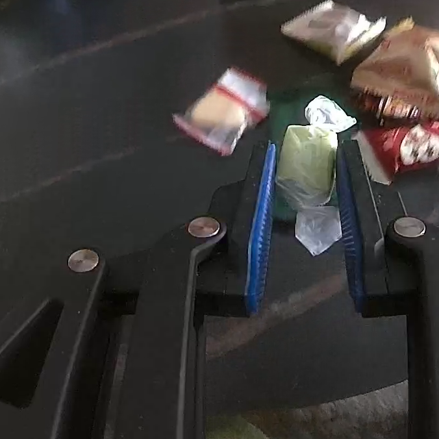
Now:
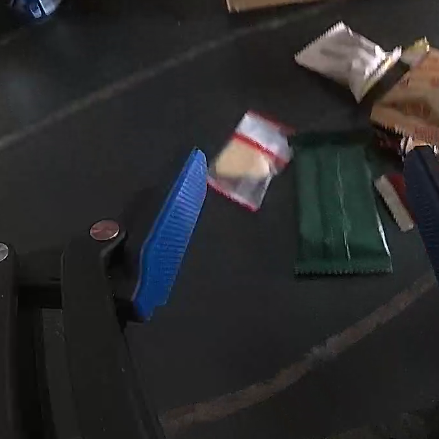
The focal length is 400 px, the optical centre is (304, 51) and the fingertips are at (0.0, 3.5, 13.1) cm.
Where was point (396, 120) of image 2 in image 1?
[376, 82]
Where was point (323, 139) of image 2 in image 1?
[302, 96]
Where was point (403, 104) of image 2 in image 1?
[383, 66]
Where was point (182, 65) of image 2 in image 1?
[174, 28]
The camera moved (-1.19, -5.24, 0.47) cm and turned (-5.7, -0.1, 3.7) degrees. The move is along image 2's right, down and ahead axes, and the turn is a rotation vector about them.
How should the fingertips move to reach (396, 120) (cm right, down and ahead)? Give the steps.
Same point in image 1: (376, 82)
Lens distortion: small
Corrected for the turn = (376, 82) rotated by (5.7, 0.1, -3.7) degrees = (377, 37)
Parallax in y = 37 - 120 = -83 px
Pixels from centre = 37 - 51 = -14 px
Depth = (focal length · move down - pixels from centre · move ahead) / parallax = (400 · (-5.24) - (-14) · 0.47) / (-83) = (-2096 - (-6.58)) / (-83) = -2089.42 / (-83) = 25.2 cm
Right of the camera ≈ 5.9 cm
Down from the camera ≈ 4.5 cm
From the fingertips = (right, down, depth) - fingertips = (5.9, 4.5, 25.2) - (0.0, 3.5, 13.1) = (5.9, 1.0, 12.1) cm
Between the fingers? no
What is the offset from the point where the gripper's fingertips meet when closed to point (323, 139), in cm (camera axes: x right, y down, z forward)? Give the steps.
Same point in image 1: (302, 96)
Lens distortion: small
Corrected for the turn = (302, 96) rotated by (5.7, 0.1, -3.7) degrees = (304, 56)
Parallax in y = 56 - 139 = -83 px
Pixels from centre = 56 - 51 = 5 px
Depth = (focal length · move down - pixels from centre · move ahead) / parallax = (400 · (-5.24) - 5 · 0.47) / (-83) = (-2096 - 2.35) / (-83) = -2098.35 / (-83) = 25.3 cm
Right of the camera = (x - centre x) · depth / focal length = (323 - 304) · 25.3 / 400 = 1.2 cm
Down from the camera = (y - centre y) · depth / focal length = (139 - 51) · 25.3 / 400 = 5.6 cm
From the fingertips = (right, down, depth) - fingertips = (1.2, 5.6, 25.3) - (0.0, 3.5, 13.1) = (1.2, 2.1, 12.2) cm
Between the fingers? no
